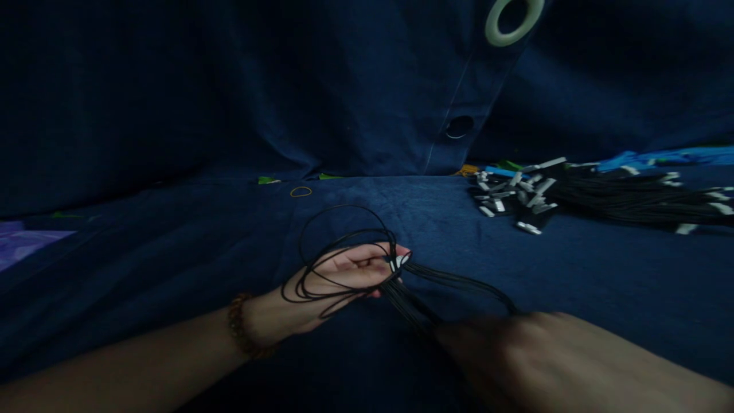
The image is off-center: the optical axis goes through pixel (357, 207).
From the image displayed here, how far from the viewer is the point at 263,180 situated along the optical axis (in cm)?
41.5

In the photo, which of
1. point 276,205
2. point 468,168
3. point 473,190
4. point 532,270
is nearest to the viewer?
point 532,270

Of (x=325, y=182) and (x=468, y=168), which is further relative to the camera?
(x=468, y=168)

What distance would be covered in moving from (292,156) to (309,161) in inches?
1.46

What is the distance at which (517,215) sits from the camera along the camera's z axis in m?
0.298

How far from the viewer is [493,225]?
0.284 metres

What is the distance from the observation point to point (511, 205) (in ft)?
0.982

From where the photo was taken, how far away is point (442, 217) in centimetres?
30.7

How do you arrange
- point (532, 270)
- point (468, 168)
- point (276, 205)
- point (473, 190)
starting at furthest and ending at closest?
point (468, 168) > point (473, 190) > point (276, 205) > point (532, 270)

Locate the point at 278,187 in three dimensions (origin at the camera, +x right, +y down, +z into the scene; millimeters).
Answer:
(-174, -60, 402)

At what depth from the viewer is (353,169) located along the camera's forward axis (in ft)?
1.355

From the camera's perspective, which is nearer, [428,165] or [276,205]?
[276,205]

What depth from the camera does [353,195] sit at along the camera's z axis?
0.370 m

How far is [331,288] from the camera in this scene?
0.447 feet

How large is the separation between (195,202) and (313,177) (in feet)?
0.789

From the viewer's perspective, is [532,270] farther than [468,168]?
No

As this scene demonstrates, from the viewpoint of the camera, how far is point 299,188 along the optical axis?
1.282ft

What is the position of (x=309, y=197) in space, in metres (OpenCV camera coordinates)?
(-0.097, -0.028, 0.367)

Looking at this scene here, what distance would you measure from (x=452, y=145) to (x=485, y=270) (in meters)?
0.316

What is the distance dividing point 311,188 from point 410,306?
323 millimetres

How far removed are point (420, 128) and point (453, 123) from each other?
0.060 meters

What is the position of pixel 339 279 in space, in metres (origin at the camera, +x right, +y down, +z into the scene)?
(-0.014, 0.074, 0.141)

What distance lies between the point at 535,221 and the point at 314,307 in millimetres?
349
